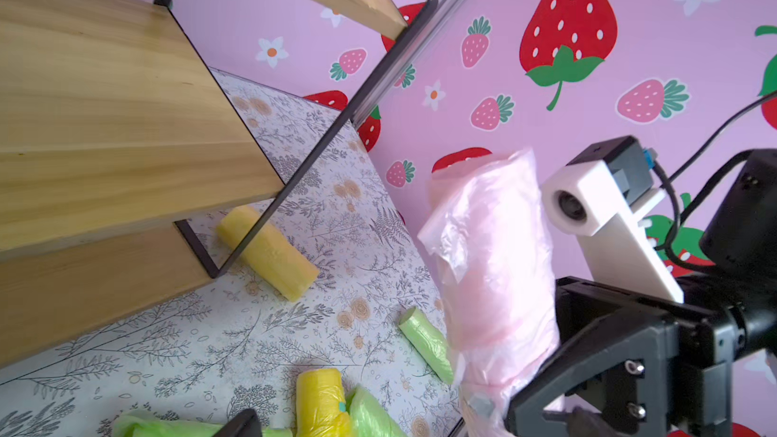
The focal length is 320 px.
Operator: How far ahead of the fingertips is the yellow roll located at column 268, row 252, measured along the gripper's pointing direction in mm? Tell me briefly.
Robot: 294 mm from the fingertips.
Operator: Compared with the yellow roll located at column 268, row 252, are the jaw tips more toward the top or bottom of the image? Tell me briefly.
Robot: The jaw tips are nearer the bottom of the image than the yellow roll located at column 268, row 252.
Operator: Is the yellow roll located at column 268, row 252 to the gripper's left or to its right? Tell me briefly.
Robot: The yellow roll located at column 268, row 252? left.
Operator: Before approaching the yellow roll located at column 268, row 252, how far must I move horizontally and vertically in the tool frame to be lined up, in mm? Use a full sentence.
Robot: It's 195 mm left and 108 mm down in the gripper's frame.
